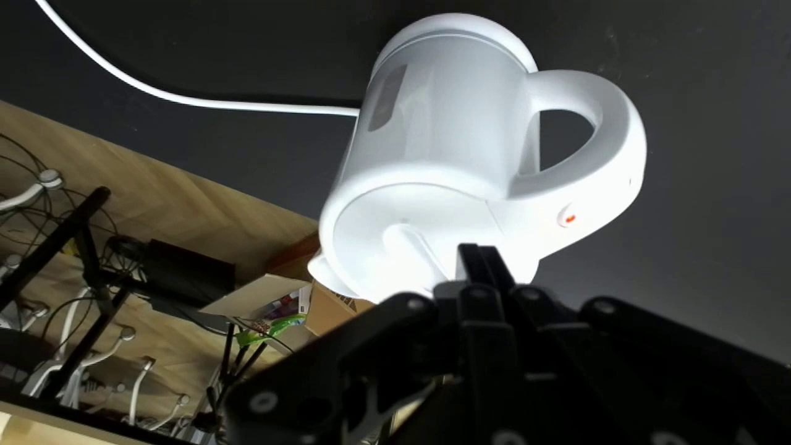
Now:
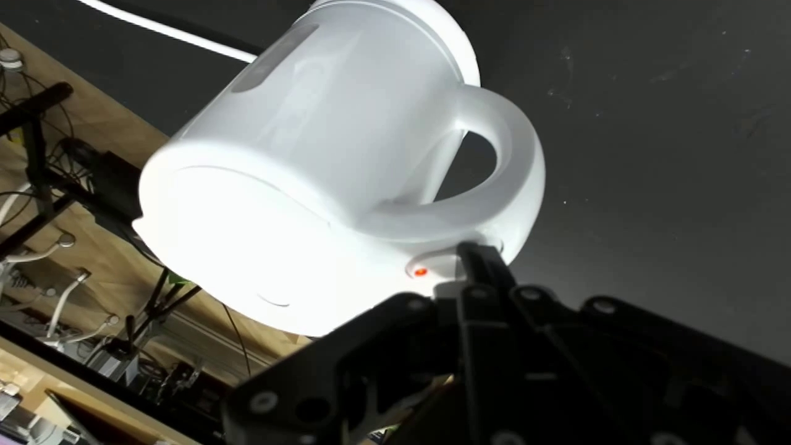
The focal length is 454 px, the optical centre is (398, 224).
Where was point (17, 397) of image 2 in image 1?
out of view
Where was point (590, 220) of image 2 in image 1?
[658, 169]
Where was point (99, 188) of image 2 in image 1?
[152, 275]
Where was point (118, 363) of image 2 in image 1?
[203, 435]
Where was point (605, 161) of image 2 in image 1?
[663, 113]
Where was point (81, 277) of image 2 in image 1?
[147, 365]
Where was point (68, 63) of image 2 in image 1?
[161, 157]
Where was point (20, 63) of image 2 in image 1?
[59, 180]
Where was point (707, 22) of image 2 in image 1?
out of view
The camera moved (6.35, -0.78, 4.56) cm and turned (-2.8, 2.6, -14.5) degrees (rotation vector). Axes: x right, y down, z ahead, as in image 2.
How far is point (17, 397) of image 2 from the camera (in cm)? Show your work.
Same point in image 1: out of view, so can't triangulate
Estimated depth ~ 150.2 cm
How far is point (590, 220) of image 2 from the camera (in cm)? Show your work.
Same point in image 1: (658, 169)
Lens distortion: small
With the camera's turn undone = (658, 169) rotated by (2.8, -2.6, 14.5) degrees = (640, 211)
Disparity in x = 640 - 590 = 50 px
Pixels from centre = 640 - 398 = 242 px
Depth = (focal length * move right - pixels from centre * move ahead) / disparity = (454 * 6.35 - 242 * 4.56) / 50 = (2882.9 - 1103.52) / 50 = 1779.38 / 50 = 35.6 cm
